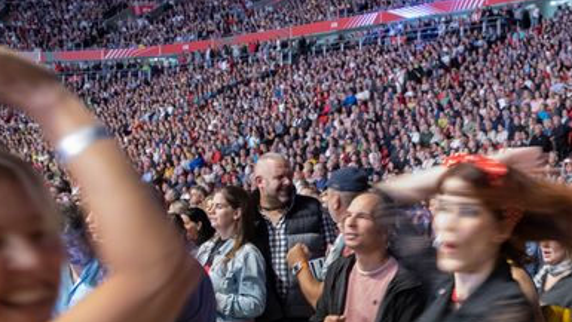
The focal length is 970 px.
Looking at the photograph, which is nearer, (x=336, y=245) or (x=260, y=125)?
(x=336, y=245)

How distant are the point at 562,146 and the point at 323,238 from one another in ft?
37.2

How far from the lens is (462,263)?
2.64m

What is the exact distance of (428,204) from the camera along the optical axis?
3233 millimetres

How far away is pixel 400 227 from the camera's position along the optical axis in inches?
140

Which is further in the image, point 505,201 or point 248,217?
point 248,217

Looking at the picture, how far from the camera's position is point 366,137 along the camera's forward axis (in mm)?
21266

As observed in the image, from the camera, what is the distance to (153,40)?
144 feet

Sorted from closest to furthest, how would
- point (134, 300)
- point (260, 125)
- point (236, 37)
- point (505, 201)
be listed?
1. point (134, 300)
2. point (505, 201)
3. point (260, 125)
4. point (236, 37)

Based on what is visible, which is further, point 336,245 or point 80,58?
point 80,58

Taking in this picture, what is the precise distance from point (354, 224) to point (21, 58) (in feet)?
9.59

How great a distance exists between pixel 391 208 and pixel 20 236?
2.39 meters

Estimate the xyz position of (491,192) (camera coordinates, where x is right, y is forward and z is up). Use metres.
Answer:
(0.56, 2.65, -0.09)

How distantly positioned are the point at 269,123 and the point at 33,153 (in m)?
7.97

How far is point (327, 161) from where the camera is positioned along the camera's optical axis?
63.2ft

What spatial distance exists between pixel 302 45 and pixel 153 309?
34.0m

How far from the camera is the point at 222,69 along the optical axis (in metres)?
36.1

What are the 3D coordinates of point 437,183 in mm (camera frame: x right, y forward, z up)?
(436, 2779, -64)

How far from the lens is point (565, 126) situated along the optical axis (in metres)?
16.7

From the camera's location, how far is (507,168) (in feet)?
8.79

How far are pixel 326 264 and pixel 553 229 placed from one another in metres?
3.09

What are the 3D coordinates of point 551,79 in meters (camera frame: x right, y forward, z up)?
(5.57, 20.03, 1.71)

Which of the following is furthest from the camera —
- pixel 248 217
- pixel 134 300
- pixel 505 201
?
pixel 248 217
